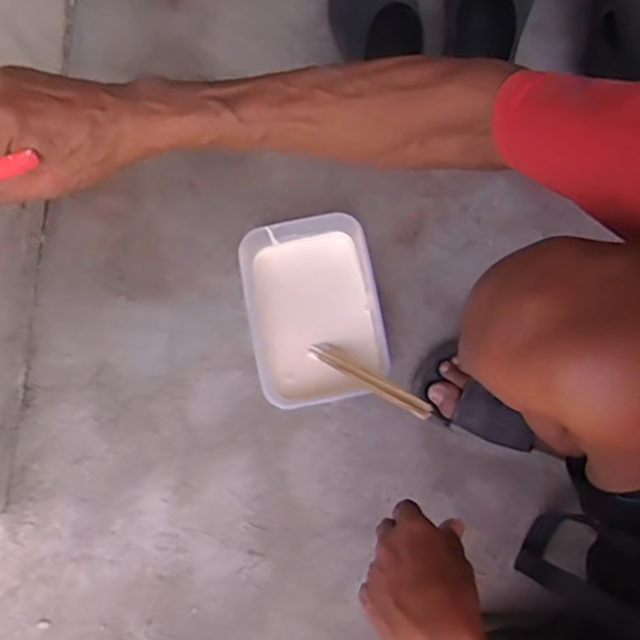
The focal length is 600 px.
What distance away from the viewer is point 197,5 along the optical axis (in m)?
0.761

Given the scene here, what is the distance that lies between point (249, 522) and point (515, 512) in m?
0.305

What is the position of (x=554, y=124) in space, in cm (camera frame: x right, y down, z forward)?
(12.7, -10.6, 32.6)

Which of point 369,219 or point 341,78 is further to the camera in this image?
point 369,219

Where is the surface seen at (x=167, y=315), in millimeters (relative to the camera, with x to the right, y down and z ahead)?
(-181, -5, 716)

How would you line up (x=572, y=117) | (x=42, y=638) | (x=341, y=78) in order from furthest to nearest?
(x=42, y=638) > (x=341, y=78) > (x=572, y=117)

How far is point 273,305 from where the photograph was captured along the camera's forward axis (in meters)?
0.688

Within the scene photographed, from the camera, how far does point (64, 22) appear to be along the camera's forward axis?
2.413 ft

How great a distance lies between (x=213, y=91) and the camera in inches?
14.90

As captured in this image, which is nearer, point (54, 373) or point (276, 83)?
point (276, 83)

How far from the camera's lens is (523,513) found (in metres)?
0.694

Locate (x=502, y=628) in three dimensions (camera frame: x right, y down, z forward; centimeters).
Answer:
(19.2, 32.6, 63.5)

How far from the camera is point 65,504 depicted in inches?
26.97

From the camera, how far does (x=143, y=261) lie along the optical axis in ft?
2.384

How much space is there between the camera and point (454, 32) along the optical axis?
2.181 feet

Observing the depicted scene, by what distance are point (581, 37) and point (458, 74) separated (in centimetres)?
48.8

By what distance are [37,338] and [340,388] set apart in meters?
0.365

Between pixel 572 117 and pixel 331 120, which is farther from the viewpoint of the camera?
pixel 331 120

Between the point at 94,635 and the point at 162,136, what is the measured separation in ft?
1.868

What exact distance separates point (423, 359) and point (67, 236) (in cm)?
45.5

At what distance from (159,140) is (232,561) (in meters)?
0.490

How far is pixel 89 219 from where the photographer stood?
73.8cm

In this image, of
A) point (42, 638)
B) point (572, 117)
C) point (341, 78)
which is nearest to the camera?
point (572, 117)
